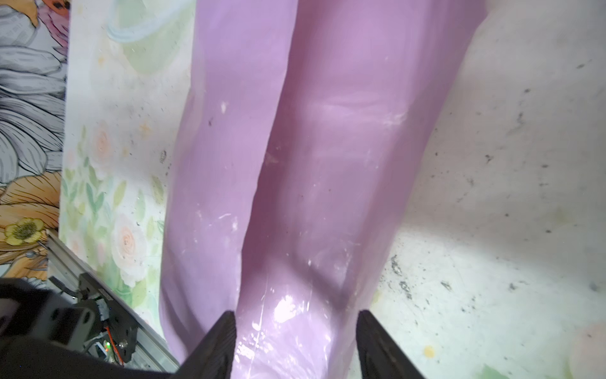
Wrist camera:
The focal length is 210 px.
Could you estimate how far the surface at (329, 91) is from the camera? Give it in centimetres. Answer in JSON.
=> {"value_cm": 9.6}
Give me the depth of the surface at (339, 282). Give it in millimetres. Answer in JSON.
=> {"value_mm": 108}
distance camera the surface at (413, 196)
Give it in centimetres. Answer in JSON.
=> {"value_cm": 16.2}
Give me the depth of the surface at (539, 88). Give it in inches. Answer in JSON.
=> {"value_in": 5.4}
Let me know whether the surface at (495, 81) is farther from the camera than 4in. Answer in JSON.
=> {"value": true}
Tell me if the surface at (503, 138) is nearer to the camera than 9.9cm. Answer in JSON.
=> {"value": false}
